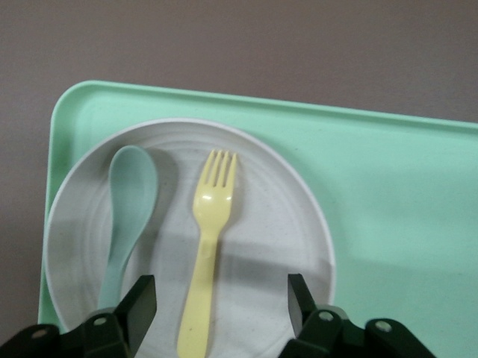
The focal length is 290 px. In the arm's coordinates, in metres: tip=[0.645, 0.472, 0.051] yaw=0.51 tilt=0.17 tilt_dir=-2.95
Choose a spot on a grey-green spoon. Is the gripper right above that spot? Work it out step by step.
Grey-green spoon: at (130, 194)
Where the gripper would land: (235, 259)
Error right in the picture: about -0.065 m
Error up in the picture: about 0.050 m
Picture right, in the arm's axes = (cos(yaw), sin(yaw)) = (cos(0.51), sin(0.51)) = (0.873, 0.488)
Picture up, in the arm's axes = (-sin(yaw), cos(yaw)) = (-0.488, 0.873)
Move = error right * picture right + error up * picture up = -0.065 * (0.873, 0.488) + 0.050 * (-0.488, 0.873) = (-0.081, 0.012) m
New position = tip + move = (0.645, 0.472) + (-0.081, 0.012) = (0.564, 0.484) m
Length of the move = sqrt((-0.081)^2 + 0.012^2) = 0.082 m
Lined up (within 0.02 m)? 0.082 >= 0.02, so no
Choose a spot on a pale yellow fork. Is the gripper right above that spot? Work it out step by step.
Pale yellow fork: at (213, 209)
Where the gripper would land: (235, 259)
Error right in the picture: about -0.012 m
Error up in the picture: about 0.039 m
Picture right, in the arm's axes = (cos(yaw), sin(yaw)) = (cos(0.51), sin(0.51)) = (0.873, 0.488)
Picture up, in the arm's axes = (-sin(yaw), cos(yaw)) = (-0.488, 0.873)
Move = error right * picture right + error up * picture up = -0.012 * (0.873, 0.488) + 0.039 * (-0.488, 0.873) = (-0.030, 0.028) m
New position = tip + move = (0.645, 0.472) + (-0.030, 0.028) = (0.615, 0.500) m
Length of the move = sqrt((-0.030)^2 + 0.028^2) = 0.041 m
Lined up (within 0.02 m)? 0.041 >= 0.02, so no
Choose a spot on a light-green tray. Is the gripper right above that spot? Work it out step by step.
Light-green tray: at (388, 171)
Where the gripper would land: (235, 259)
Error right in the picture: about 0.104 m
Error up in the picture: about 0.062 m
Picture right, in the arm's axes = (cos(yaw), sin(yaw)) = (cos(0.51), sin(0.51)) = (0.873, 0.488)
Picture up, in the arm's axes = (-sin(yaw), cos(yaw)) = (-0.488, 0.873)
Move = error right * picture right + error up * picture up = 0.104 * (0.873, 0.488) + 0.062 * (-0.488, 0.873) = (0.061, 0.105) m
New position = tip + move = (0.645, 0.472) + (0.061, 0.105) = (0.706, 0.577) m
Length of the move = sqrt(0.061^2 + 0.105^2) = 0.121 m
Lined up (within 0.02 m)? 0.121 >= 0.02, so no
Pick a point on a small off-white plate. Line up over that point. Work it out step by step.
Small off-white plate: at (277, 224)
Where the gripper would land: (235, 259)
Error right in the picture: about 0.030 m
Error up in the picture: about 0.025 m
Picture right, in the arm's axes = (cos(yaw), sin(yaw)) = (cos(0.51), sin(0.51)) = (0.873, 0.488)
Picture up, in the arm's axes = (-sin(yaw), cos(yaw)) = (-0.488, 0.873)
Move = error right * picture right + error up * picture up = 0.030 * (0.873, 0.488) + 0.025 * (-0.488, 0.873) = (0.014, 0.036) m
New position = tip + move = (0.645, 0.472) + (0.014, 0.036) = (0.659, 0.508) m
Length of the move = sqrt(0.014^2 + 0.036^2) = 0.039 m
Lined up to begin with (within 0.02 m)? 0.039 >= 0.02, so no
